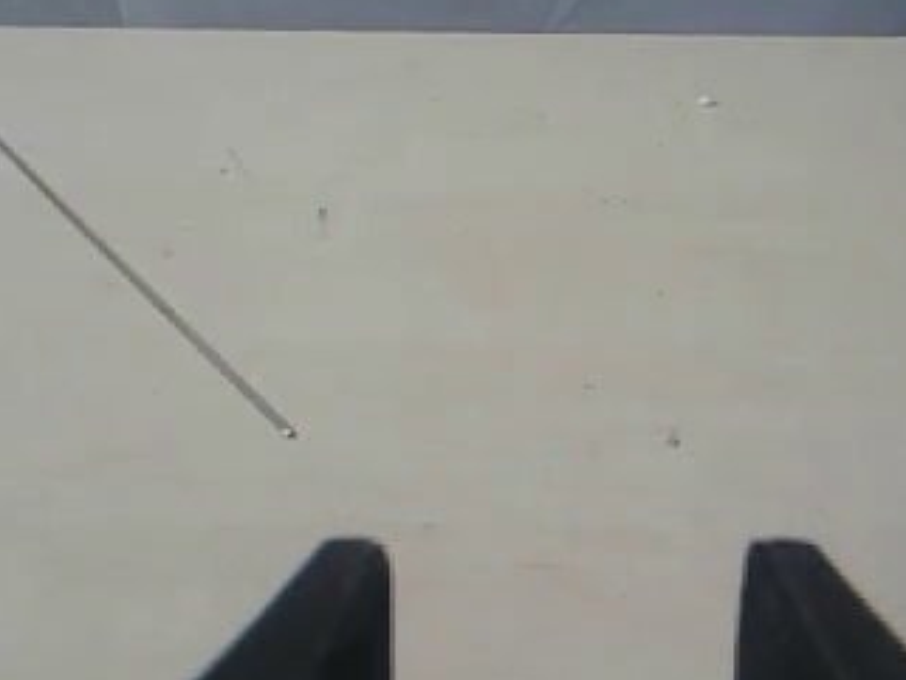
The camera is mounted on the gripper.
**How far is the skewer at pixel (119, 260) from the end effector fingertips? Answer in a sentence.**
Right now, the skewer at pixel (119, 260) is 0.410 metres from the gripper tips.

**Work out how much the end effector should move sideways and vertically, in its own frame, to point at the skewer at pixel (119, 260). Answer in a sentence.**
The sideways and vertical offset from the gripper's axis to the skewer at pixel (119, 260) is 0.157 metres to the left and 0.098 metres down.

